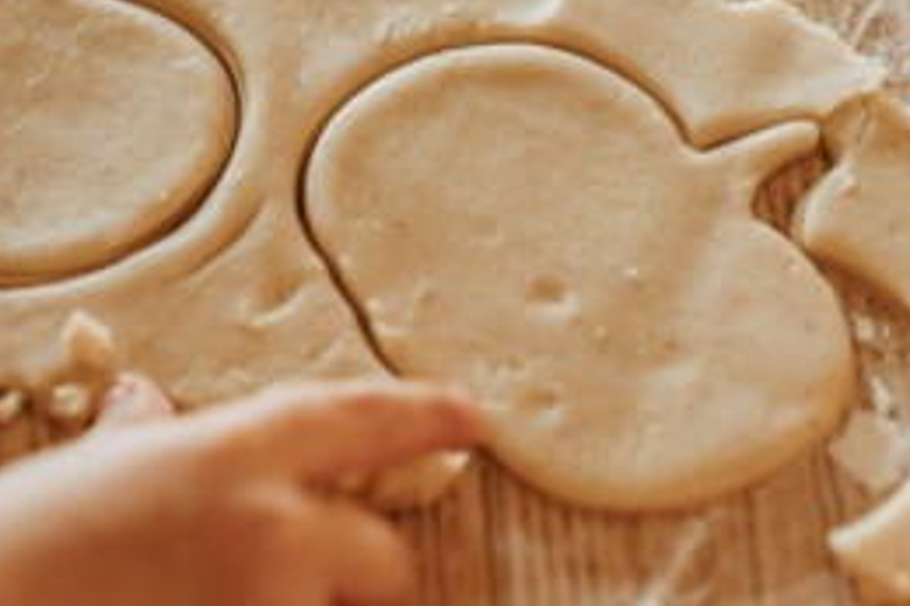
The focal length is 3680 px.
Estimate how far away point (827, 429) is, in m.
0.49
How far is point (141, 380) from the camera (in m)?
0.48
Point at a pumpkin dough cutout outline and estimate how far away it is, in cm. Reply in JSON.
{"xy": [701, 166], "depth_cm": 50.4}
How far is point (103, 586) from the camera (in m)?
0.43
